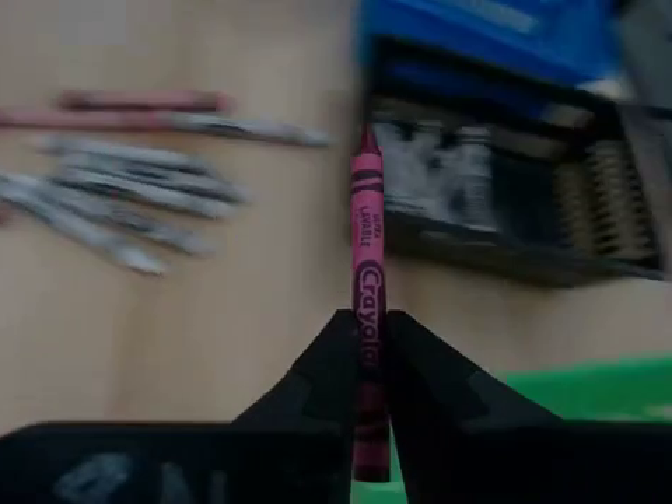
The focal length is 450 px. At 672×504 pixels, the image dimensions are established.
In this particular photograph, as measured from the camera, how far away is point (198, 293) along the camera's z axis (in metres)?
0.201

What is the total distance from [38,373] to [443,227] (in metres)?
0.171

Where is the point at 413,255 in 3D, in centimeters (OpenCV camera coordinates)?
(3.9, 0.2, 23.0)

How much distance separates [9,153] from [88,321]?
0.093 meters

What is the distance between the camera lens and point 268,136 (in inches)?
9.67

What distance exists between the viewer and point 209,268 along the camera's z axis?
0.681ft

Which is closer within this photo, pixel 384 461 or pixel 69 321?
pixel 384 461

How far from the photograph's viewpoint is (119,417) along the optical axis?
17.2cm

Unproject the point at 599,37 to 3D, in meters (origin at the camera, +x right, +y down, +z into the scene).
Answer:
(0.158, -0.129, 0.272)

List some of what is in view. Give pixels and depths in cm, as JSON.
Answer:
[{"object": "dark red crayon", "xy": [366, 238], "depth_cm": 11.0}]

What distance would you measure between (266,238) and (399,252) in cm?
6.6

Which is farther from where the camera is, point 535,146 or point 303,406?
point 535,146

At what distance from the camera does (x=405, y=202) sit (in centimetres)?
23.5

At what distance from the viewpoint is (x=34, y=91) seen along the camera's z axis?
226 mm

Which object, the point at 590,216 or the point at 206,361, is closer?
the point at 206,361

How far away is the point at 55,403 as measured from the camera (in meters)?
0.168

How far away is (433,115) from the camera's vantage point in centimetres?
26.1

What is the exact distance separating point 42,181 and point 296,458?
22.0cm
